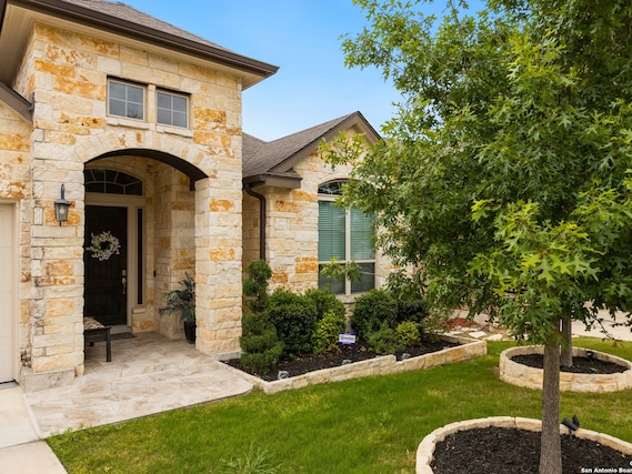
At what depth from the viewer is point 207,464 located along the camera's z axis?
3.70 metres

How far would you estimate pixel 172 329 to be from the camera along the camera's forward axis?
26.1 ft

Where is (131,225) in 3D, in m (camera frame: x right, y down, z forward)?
(-3.69, -0.22, 8.47)

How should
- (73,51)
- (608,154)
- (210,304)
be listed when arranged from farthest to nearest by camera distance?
(210,304) → (73,51) → (608,154)

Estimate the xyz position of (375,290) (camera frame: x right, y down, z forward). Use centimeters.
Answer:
(121, 107, 846)

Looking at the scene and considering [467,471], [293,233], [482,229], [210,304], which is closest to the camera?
[482,229]

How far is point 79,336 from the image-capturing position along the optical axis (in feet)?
18.5

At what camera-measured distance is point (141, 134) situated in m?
6.10

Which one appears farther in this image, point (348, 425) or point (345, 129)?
point (345, 129)

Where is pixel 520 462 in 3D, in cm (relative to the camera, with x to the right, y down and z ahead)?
(164, 181, 336)

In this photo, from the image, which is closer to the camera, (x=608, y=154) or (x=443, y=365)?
(x=608, y=154)

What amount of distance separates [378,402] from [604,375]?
3.21 metres

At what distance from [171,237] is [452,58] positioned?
632cm

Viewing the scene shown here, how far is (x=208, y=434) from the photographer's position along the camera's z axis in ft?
14.0

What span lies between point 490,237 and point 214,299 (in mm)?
4902

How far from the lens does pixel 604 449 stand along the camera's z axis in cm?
350

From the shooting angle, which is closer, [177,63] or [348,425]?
[348,425]

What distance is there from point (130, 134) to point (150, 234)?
3026 millimetres

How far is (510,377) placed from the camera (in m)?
6.13

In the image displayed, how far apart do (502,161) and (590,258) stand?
666 mm

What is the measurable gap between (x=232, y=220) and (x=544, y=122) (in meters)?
5.34

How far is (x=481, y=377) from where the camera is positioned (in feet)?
20.9

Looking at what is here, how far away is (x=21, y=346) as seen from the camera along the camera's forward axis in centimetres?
572
